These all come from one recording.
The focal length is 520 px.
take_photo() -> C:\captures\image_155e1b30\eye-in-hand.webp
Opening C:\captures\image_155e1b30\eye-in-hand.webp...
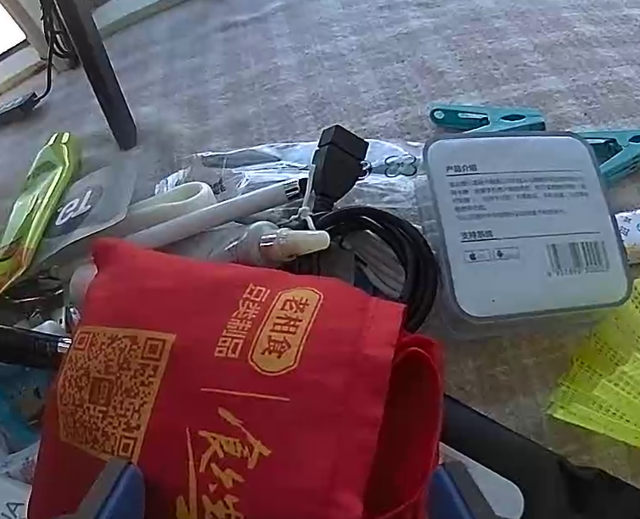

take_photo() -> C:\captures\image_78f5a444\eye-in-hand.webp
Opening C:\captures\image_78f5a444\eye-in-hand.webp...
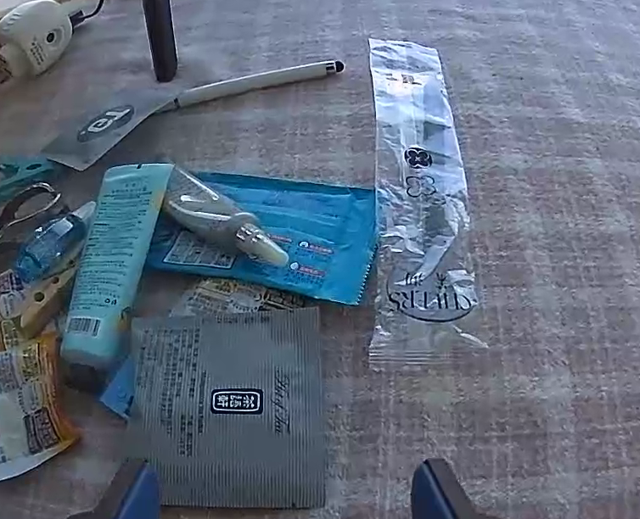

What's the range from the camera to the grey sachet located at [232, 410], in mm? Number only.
179
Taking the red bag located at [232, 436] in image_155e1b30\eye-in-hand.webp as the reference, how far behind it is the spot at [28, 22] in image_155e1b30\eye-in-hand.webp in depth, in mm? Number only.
254
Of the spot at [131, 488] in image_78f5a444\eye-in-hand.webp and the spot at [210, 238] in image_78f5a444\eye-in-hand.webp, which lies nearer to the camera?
spot at [131, 488] in image_78f5a444\eye-in-hand.webp
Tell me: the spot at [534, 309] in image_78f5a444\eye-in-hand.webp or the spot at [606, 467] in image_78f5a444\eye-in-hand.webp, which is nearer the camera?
spot at [606, 467] in image_78f5a444\eye-in-hand.webp
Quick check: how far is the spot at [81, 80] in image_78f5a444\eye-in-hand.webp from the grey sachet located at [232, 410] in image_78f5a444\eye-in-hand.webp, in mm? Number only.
284
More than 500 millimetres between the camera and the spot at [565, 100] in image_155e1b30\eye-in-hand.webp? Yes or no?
no
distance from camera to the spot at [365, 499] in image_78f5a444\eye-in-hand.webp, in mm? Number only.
168
